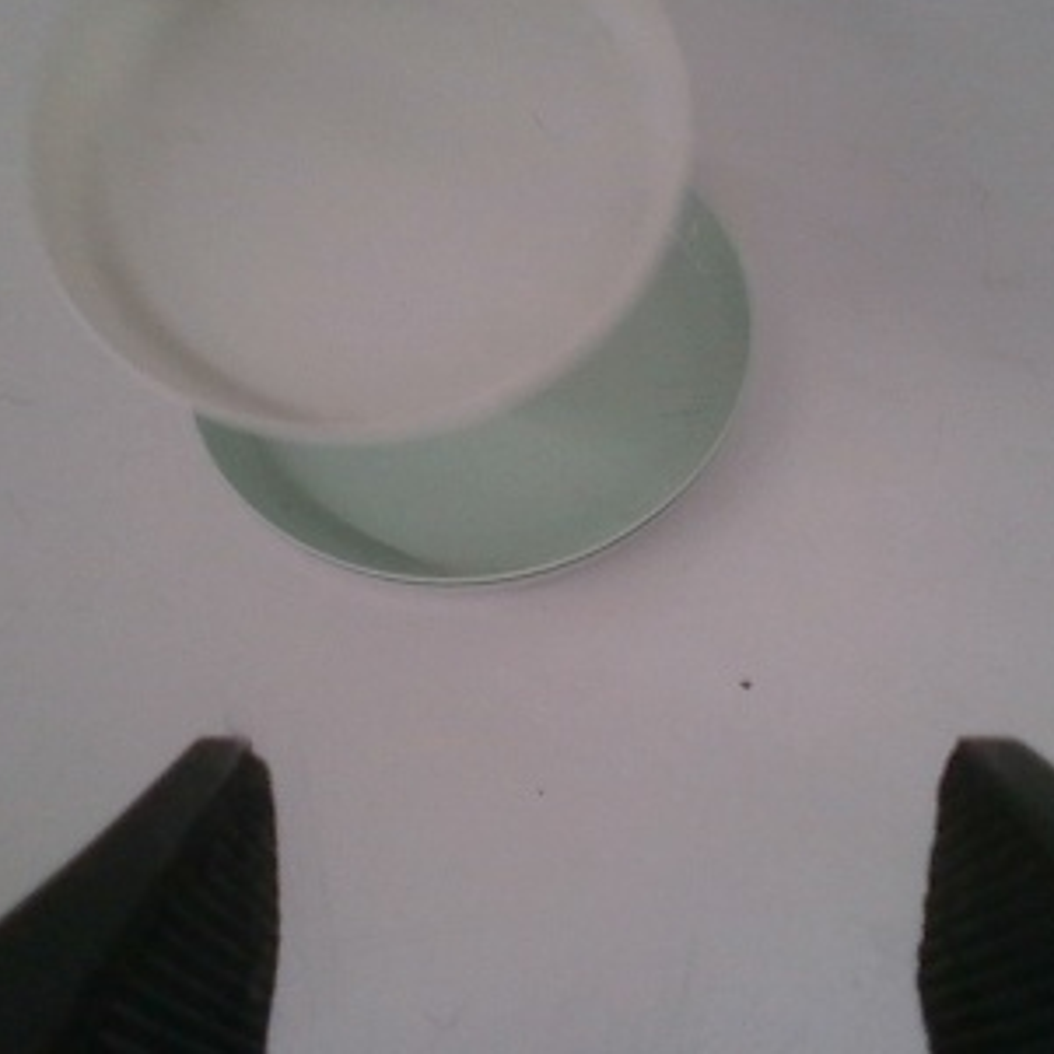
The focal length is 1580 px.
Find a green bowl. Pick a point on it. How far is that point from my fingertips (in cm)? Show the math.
Where the fingertips would meet: at (607, 842), depth ≈ 11.9 cm
Green bowl: at (604, 460), depth ≈ 50.4 cm
Forward = object depth - fingertip depth = 50.4 - 11.9 = 38.5 cm
Right of the fingertips ≈ 2.0 cm
Down from the fingertips ≈ -1.9 cm
Distance = sqrt(forward^2 + right^2 + down^2) = sqrt(38.5^2 + 2.0^2 + (-1.9)^2) = 38.6 cm
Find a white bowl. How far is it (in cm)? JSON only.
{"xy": [379, 180], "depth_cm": 44.9}
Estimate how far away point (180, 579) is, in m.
0.499
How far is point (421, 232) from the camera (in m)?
0.440
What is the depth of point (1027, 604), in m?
0.473
